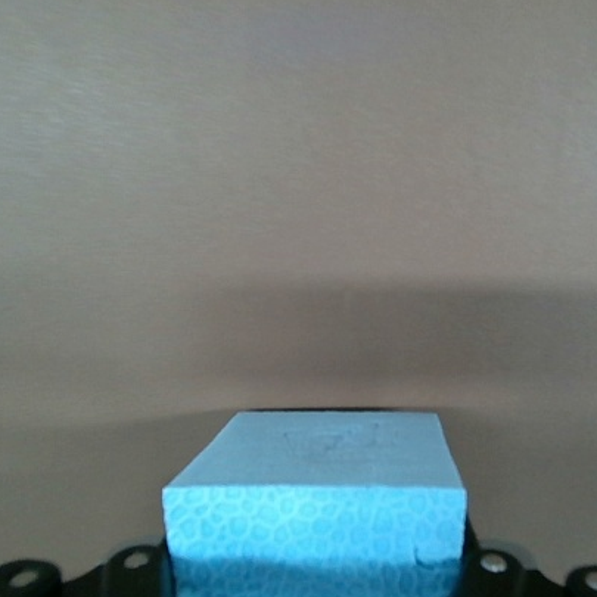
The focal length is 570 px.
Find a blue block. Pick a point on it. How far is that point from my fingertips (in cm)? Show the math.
Where the fingertips would meet: at (334, 509), depth ~ 16.4 cm
Blue block: at (314, 524), depth ~ 11.6 cm
Forward = object depth - fingertip depth = 11.6 - 16.4 = -4.8 cm
Right of the fingertips ~ -0.1 cm
Down from the fingertips ~ -1.4 cm
Straight-line distance = sqrt(forward**2 + right**2 + down**2) = sqrt((-4.8)**2 + (-0.1)**2 + (-1.4)**2) = 5.0 cm
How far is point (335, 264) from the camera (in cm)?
17.3
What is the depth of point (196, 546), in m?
0.117
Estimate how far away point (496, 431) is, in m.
0.186
